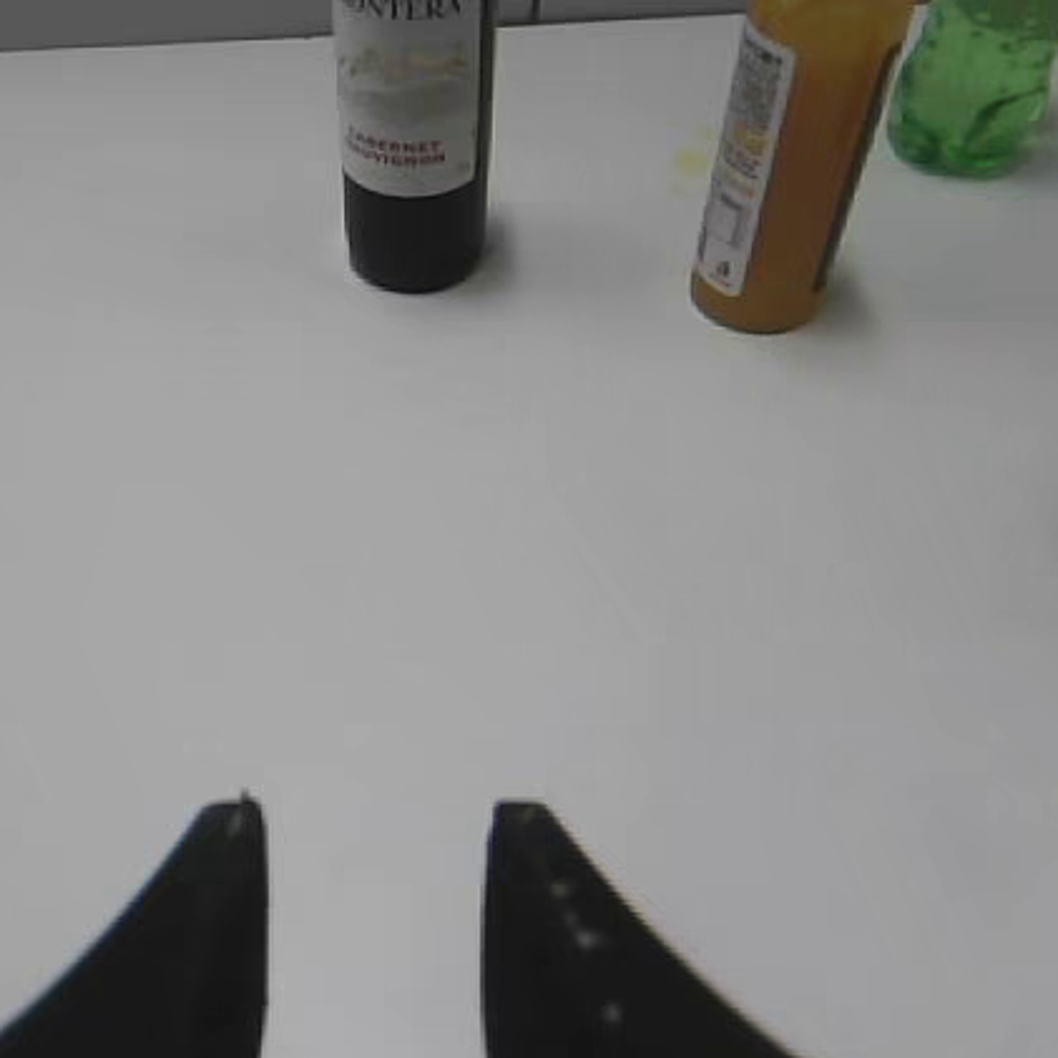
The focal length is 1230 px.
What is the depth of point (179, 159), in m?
0.608
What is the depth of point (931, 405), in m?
0.462
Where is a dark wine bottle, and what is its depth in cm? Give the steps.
Position in the image: (415, 139)
Edge pixels: (340, 147), (488, 147)
Span in the image = 488 − 340 = 148 px
Actual span ≈ 5.7 cm
Depth = focal length × actual span ÷ span in the image = 1230 × 5.7 ÷ 148 = 47.4 cm
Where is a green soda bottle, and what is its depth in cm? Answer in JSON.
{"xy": [978, 89], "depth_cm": 51.6}
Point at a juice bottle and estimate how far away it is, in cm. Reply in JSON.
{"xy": [790, 157], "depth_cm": 43.7}
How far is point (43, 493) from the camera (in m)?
0.470
